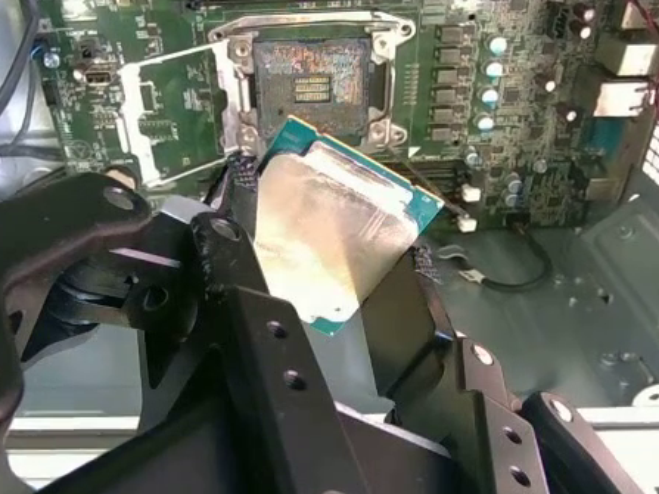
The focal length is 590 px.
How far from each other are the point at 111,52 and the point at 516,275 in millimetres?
246

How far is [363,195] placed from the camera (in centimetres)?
13.9

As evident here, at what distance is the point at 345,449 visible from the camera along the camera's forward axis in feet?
0.23

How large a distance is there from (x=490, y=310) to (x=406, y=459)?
0.24 m

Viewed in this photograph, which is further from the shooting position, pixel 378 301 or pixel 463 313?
pixel 463 313

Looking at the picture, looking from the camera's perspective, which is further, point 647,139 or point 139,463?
point 647,139

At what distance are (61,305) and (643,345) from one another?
9.40 inches

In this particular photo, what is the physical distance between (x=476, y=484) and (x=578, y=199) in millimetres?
304

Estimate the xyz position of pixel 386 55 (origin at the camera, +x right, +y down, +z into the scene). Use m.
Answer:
(0.028, -0.096, 0.300)

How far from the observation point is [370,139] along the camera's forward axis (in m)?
0.32

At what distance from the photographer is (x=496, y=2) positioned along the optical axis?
292mm

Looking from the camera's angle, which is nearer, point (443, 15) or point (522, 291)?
point (443, 15)

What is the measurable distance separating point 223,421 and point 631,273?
253mm

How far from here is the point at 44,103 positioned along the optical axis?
320 millimetres

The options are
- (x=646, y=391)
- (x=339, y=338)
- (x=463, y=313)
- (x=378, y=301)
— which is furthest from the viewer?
(x=463, y=313)

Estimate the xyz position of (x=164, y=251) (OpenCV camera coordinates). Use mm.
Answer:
(-31, 1, 108)

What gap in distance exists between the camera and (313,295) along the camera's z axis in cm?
15.2

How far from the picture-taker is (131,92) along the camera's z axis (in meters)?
0.26

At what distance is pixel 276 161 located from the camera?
0.14 m

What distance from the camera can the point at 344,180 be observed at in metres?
0.14

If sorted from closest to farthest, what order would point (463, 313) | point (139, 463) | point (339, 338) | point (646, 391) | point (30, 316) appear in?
point (139, 463)
point (30, 316)
point (646, 391)
point (339, 338)
point (463, 313)

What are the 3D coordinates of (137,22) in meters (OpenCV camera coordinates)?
(-0.095, -0.111, 0.287)

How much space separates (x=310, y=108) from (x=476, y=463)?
0.25 metres
